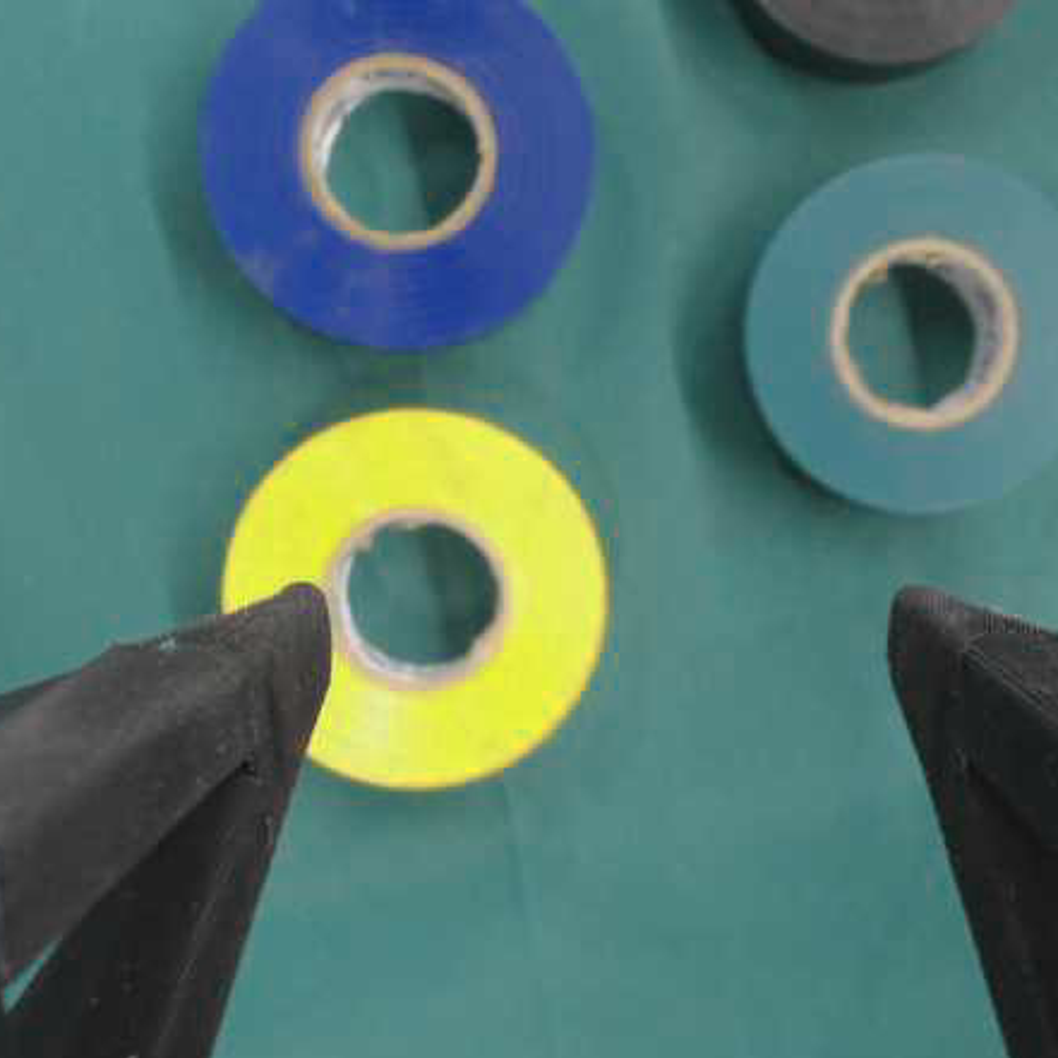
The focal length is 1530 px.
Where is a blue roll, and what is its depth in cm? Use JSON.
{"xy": [308, 61], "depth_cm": 29.1}
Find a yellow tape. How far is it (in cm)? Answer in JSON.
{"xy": [404, 725], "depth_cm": 30.2}
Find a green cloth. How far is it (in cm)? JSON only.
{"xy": [701, 893], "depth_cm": 32.6}
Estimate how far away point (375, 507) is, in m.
0.299
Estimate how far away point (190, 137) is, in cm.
30.7
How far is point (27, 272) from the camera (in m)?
0.307
